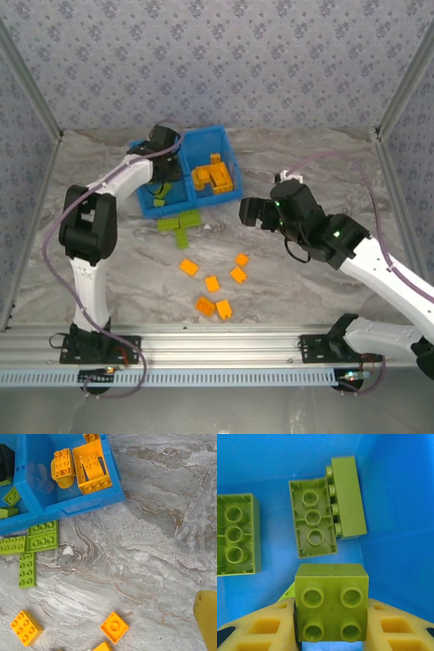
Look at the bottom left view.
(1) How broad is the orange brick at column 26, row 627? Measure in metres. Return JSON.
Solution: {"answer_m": 0.050}
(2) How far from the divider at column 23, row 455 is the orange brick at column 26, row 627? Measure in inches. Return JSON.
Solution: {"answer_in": 11.3}
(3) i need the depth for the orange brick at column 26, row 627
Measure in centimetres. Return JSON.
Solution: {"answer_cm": 33.7}
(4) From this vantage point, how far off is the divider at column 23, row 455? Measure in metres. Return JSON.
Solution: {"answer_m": 0.353}
